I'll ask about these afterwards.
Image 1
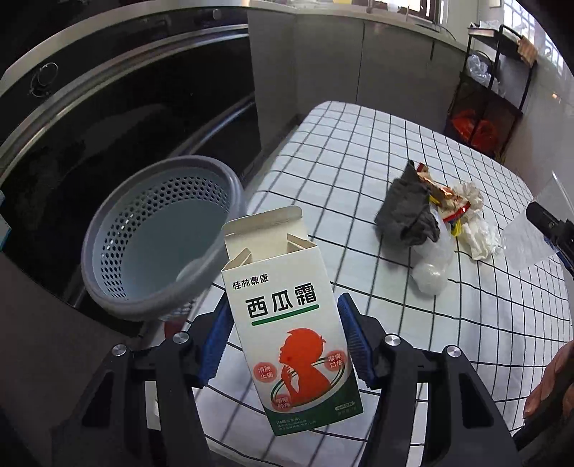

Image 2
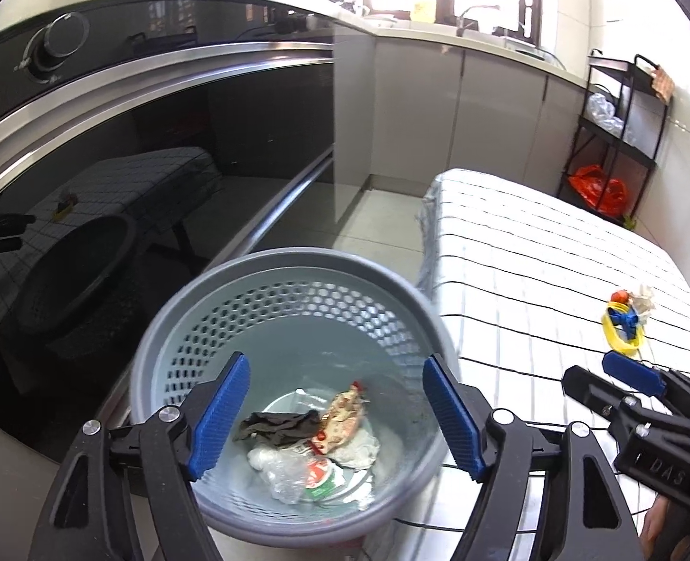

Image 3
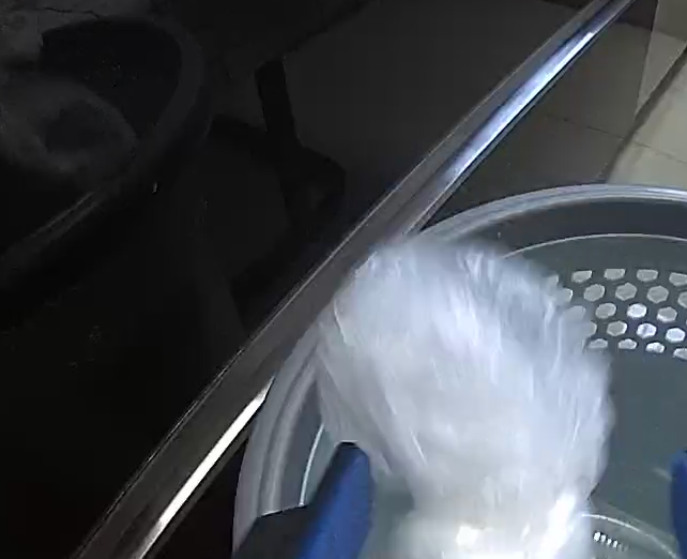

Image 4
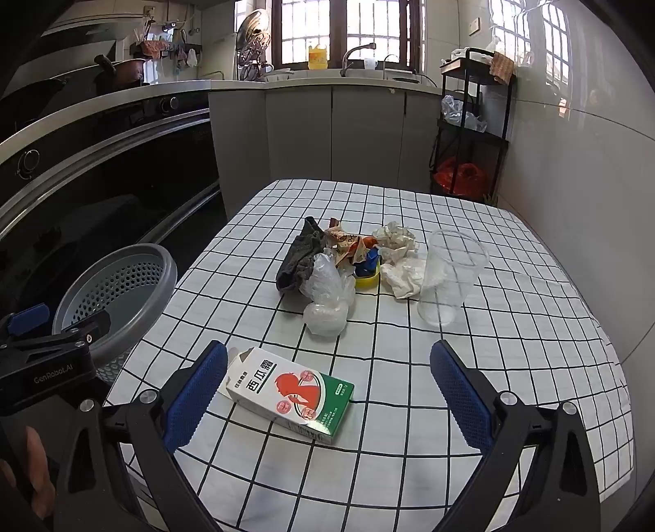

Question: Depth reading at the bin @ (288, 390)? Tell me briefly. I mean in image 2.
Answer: The bin @ (288, 390) appears at a camera distance of 16.1 inches.

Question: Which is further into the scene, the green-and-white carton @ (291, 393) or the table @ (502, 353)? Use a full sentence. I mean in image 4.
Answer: Out of the green-and-white carton @ (291, 393) and the table @ (502, 353), the one further from the camera is the table.

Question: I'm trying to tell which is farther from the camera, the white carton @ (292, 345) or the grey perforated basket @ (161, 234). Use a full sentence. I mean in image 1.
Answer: Between the grey perforated basket @ (161, 234) and the white carton @ (292, 345), the one that lies farther from the camera is the grey perforated basket.

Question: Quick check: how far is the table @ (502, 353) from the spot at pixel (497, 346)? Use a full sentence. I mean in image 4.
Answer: In the real scene, the table @ (502, 353) and the spot at pixel (497, 346) are separated by 0.4 inches, point to point.

